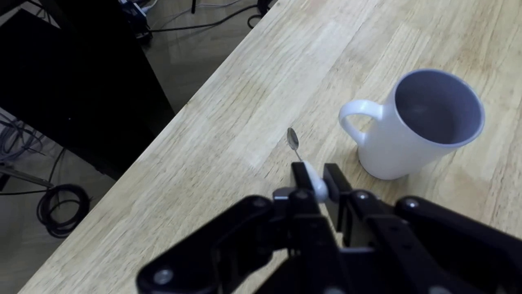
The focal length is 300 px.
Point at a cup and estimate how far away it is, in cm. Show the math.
Pixel: (403, 140)
Endpoints: (396, 83), (434, 161)
Size in pixels = sqrt((434 - 396)^2 + (161 - 83)^2) = 87 px
Real size ≈ 8.4 cm
Depth = focal length * real size / size in pixels = 300 * 8.4 / 87 = 29.0 cm
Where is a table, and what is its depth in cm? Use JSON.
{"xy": [244, 134], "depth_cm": 40.1}
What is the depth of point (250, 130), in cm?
40.3
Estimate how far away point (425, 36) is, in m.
0.47
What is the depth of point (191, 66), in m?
1.27
